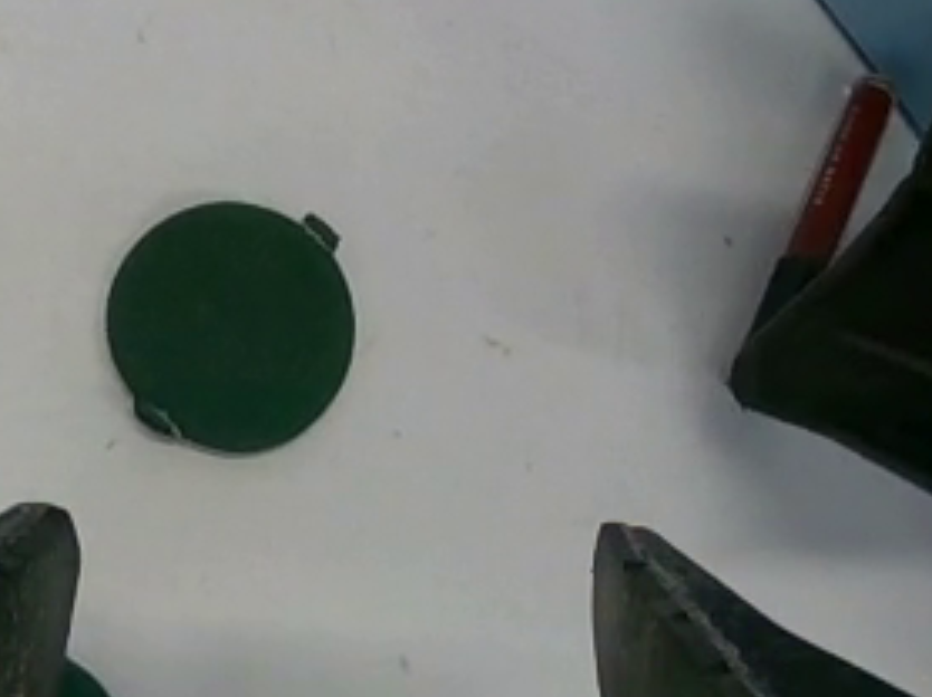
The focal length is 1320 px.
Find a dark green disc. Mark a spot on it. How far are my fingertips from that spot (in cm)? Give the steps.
Where the fingertips would meet: at (325, 545), depth ≈ 14.9 cm
Dark green disc: at (233, 316), depth ≈ 27.7 cm
Ahead = object depth - fingertip depth = 27.7 - 14.9 = 12.8 cm
Right of the fingertips ≈ -2.5 cm
Down from the fingertips ≈ -3.4 cm
Straight-line distance = √(ahead² + right² + down²) = √(12.8² + (-2.5)² + (-3.4)²) = 13.5 cm
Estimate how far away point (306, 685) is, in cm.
27.8
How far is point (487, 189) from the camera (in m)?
0.32
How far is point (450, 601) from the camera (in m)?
0.29
